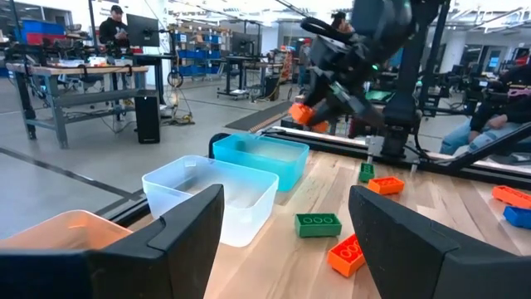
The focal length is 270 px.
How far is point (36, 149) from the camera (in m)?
2.767
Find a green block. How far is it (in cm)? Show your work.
Pixel: (314, 224)
Edges: (295, 225), (341, 225)
Size in the image = 341 - 295 = 46 px
Actual size ≈ 6.7 cm
Distance = focal length * actual size / size in the image = 270 * 6.7 / 46 = 39.3 cm
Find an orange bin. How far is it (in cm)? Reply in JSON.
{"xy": [76, 229], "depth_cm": 31.3}
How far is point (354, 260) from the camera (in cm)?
32.7
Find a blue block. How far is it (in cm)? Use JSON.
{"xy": [517, 215], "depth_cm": 45.2}
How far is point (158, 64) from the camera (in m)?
3.554
